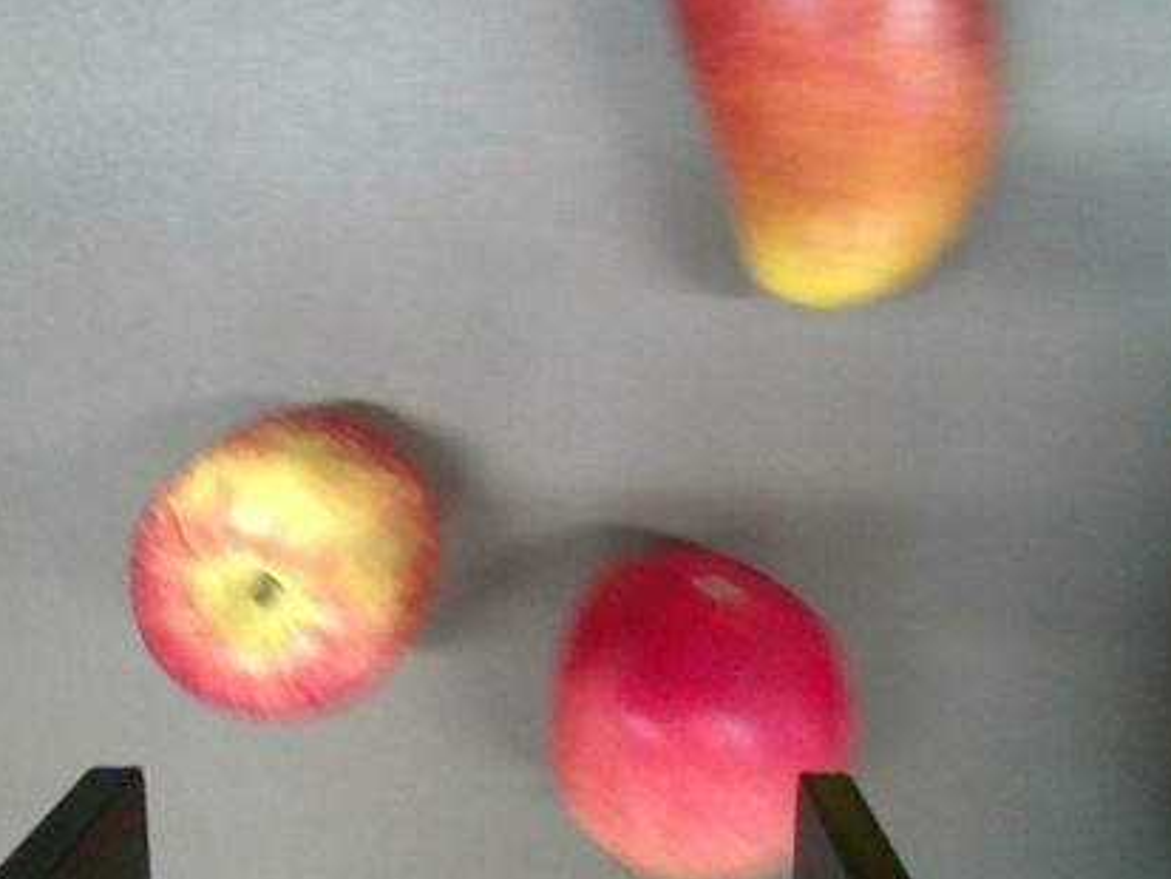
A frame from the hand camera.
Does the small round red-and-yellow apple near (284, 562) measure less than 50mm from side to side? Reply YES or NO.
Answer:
NO
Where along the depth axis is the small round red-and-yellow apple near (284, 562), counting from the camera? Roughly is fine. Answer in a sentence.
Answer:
The small round red-and-yellow apple near (284, 562) is at a depth of 25cm.
